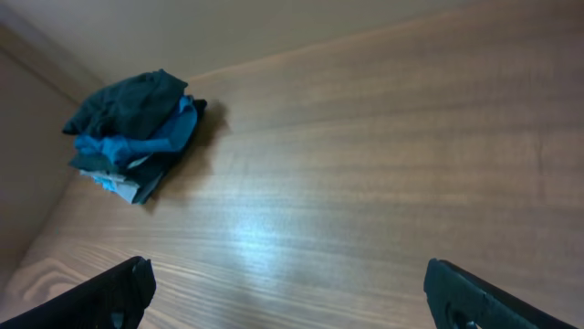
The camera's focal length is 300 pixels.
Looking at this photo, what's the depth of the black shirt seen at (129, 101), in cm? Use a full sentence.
The depth of the black shirt seen at (129, 101) is 60.1 centimeters.
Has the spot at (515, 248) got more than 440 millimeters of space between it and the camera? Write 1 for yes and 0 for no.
0
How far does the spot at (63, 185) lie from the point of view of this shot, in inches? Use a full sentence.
Looking through the camera, the spot at (63, 185) is about 34.1 inches away.
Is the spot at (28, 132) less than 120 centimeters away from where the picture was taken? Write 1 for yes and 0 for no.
1
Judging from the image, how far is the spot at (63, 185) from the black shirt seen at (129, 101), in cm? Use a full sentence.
A straight line from the spot at (63, 185) to the black shirt seen at (129, 101) would be 47.1 centimeters long.
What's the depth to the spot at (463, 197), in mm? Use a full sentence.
The range from the camera to the spot at (463, 197) is 368 millimeters.
